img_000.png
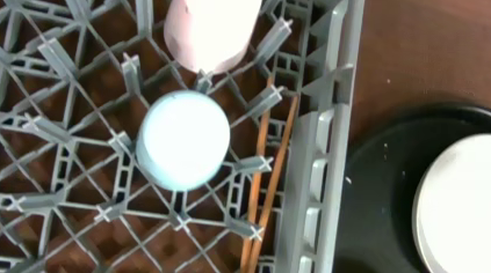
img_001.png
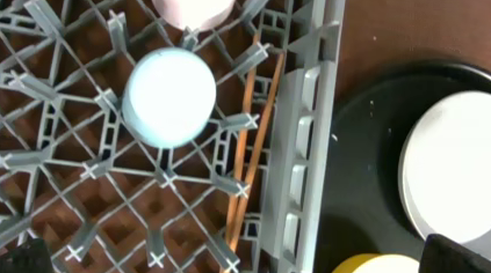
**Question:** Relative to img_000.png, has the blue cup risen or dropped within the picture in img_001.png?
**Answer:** risen

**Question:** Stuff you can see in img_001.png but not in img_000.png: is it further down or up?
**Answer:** down

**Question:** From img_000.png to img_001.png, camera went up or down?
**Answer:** down

